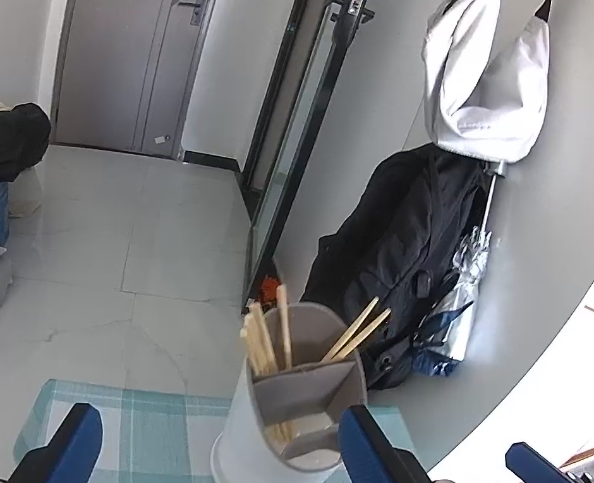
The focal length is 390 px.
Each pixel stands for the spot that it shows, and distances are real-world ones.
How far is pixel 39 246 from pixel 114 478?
1.168 m

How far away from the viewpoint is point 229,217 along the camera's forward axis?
6.128 feet

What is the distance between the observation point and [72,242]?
1251mm

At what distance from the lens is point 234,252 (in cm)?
156.9

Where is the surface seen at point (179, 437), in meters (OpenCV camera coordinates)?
(-0.115, 0.197, 0.344)

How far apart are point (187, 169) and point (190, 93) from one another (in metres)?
0.481

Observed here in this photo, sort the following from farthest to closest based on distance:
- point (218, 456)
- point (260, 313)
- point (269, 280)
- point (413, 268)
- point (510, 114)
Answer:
point (269, 280) → point (413, 268) → point (510, 114) → point (218, 456) → point (260, 313)

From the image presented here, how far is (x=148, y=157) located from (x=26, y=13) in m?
1.195

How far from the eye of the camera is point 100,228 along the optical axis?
139.5cm

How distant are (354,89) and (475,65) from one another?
62.6cm

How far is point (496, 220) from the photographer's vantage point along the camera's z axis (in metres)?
0.549

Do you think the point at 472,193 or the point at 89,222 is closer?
the point at 472,193

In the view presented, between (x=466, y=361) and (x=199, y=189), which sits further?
(x=199, y=189)

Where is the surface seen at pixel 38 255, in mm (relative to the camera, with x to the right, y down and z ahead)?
(-865, 17, 1113)

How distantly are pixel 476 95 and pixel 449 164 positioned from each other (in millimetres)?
116

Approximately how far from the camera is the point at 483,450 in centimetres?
55.4

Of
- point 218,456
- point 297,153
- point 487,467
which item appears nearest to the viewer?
point 218,456

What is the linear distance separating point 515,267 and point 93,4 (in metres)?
2.374

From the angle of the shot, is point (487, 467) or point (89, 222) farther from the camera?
point (89, 222)

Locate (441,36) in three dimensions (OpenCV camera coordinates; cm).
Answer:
(20.2, -27.6, 44.5)

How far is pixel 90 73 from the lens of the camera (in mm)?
1959

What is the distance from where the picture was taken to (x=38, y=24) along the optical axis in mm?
1511

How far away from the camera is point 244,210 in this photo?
199.6cm
